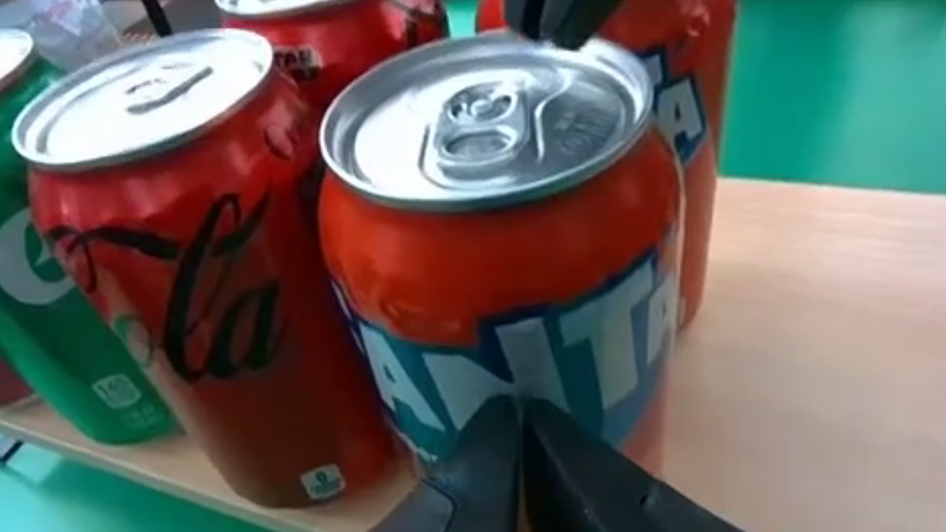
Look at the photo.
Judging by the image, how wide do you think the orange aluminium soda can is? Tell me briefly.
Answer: 5.8cm or so.
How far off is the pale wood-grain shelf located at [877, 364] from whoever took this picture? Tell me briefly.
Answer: I'd say 20.1cm.
